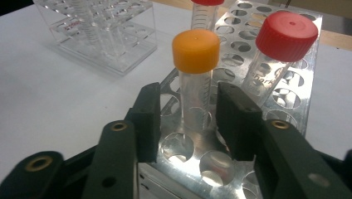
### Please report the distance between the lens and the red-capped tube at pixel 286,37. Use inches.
2.7 inches

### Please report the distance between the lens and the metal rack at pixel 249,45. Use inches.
6.6 inches

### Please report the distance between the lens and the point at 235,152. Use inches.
3.0 inches

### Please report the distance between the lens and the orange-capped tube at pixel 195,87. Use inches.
3.0 inches

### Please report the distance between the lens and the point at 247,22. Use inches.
7.9 inches

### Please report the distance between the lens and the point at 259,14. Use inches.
8.3 inches

